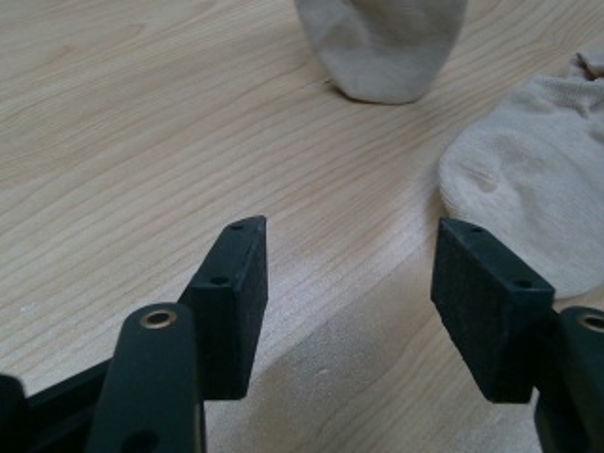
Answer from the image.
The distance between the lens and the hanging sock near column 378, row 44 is 19.0 cm.
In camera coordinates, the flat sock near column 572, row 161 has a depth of 16.5 cm.
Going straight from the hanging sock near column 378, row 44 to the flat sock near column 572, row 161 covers 9.9 cm.
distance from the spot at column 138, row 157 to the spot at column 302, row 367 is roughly 11.2 cm
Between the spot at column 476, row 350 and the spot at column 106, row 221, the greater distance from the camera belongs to the spot at column 106, row 221.
